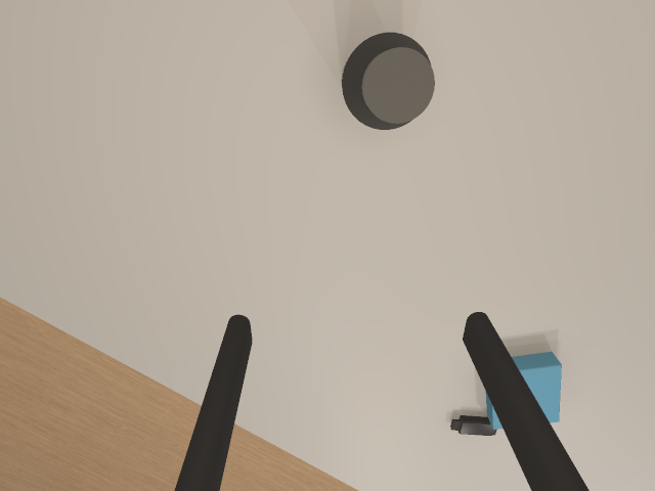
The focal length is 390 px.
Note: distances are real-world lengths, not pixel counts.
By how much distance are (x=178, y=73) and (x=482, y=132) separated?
246 mm

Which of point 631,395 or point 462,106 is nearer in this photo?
point 462,106

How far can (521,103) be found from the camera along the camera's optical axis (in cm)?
30.9

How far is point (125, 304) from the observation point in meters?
0.397

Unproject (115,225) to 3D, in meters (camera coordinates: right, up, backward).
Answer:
(-0.196, 0.018, -0.362)

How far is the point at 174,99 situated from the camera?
1.035 ft

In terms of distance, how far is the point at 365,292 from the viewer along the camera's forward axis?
1.256 feet

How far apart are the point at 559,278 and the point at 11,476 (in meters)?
2.383

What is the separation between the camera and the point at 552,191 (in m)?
0.337

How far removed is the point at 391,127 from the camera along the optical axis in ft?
0.698

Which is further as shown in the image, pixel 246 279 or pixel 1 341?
pixel 1 341

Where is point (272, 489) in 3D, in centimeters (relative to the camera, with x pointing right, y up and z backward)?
(-24.4, -109.0, -175.6)

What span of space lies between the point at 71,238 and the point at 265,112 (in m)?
0.222

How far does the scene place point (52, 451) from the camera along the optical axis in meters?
1.698

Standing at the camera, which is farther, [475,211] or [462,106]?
[475,211]

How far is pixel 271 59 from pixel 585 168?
0.889ft

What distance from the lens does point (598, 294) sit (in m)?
0.376
